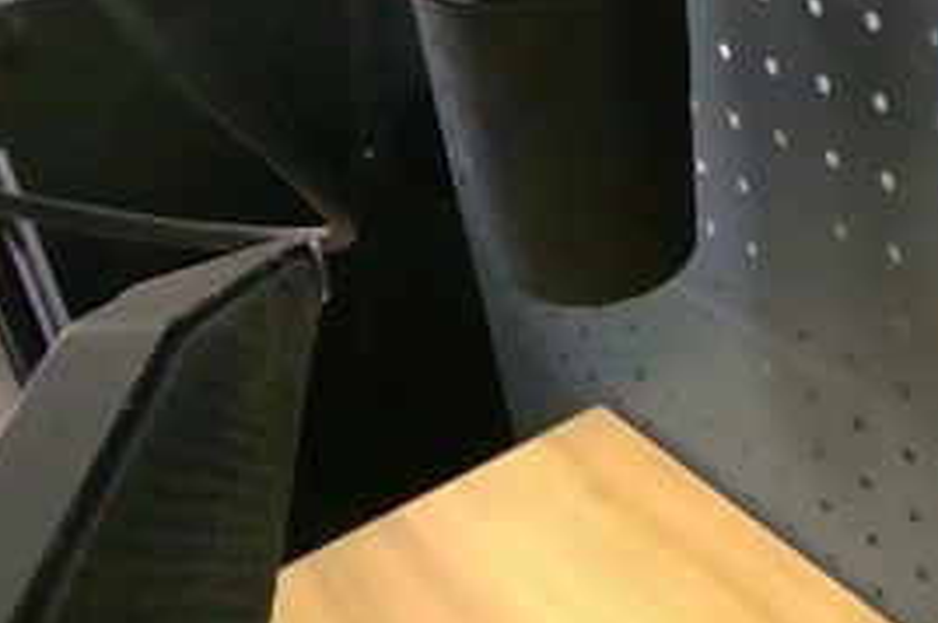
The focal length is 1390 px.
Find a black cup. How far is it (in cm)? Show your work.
Pixel: (554, 33)
Edge pixels: (432, 77), (687, 77)
Apparent size = 687 - 432 = 255 px
Real size ≈ 7.0 cm
Depth = focal length · real size / apparent size = 1390 · 7.0 / 255 = 38.2 cm
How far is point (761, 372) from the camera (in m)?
0.507
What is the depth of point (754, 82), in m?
0.435
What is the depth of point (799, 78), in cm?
41.2
